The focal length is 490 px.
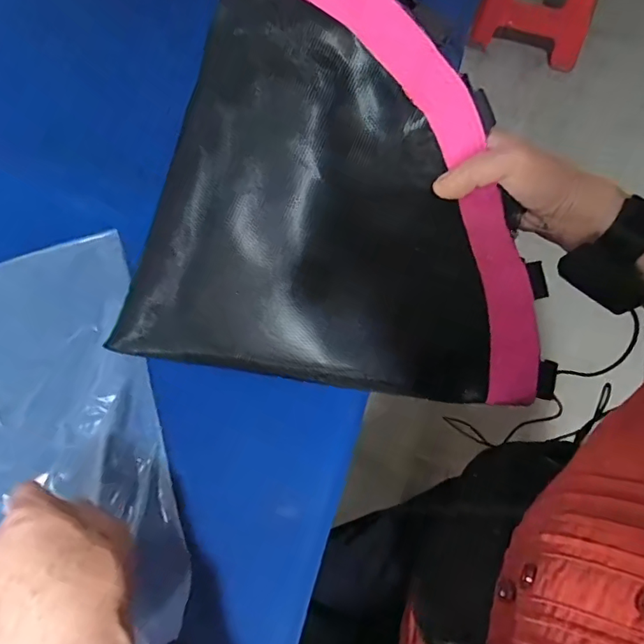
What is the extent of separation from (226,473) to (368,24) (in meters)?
0.369

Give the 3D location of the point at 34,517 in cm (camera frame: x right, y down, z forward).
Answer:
(-16.5, 11.1, 28.7)

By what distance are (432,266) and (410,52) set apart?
16.4 centimetres

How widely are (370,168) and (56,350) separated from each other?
13.68 inches

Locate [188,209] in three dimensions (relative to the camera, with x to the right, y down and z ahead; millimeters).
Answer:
(-111, -94, 408)

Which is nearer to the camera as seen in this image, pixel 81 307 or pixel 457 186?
pixel 457 186

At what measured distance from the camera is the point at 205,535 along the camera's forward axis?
39.4cm

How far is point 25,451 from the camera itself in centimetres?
44.0

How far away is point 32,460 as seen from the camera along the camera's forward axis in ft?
1.431

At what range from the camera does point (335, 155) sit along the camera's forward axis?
1.244 ft

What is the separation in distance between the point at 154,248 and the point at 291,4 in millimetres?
218

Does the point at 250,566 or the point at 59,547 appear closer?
the point at 59,547

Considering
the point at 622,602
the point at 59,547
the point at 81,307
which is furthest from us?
the point at 81,307

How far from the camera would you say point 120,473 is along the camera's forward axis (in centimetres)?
42.7

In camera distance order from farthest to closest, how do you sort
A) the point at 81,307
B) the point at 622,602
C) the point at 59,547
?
the point at 81,307
the point at 59,547
the point at 622,602

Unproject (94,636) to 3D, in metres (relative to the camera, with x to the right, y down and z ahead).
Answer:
(-0.113, 0.155, 0.251)

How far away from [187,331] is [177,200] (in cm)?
11.0

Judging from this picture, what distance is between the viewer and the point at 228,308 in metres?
0.403

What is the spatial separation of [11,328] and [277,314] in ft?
0.951

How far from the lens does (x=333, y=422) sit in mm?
431

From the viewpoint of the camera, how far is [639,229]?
404 mm

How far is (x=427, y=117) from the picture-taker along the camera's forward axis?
0.384m
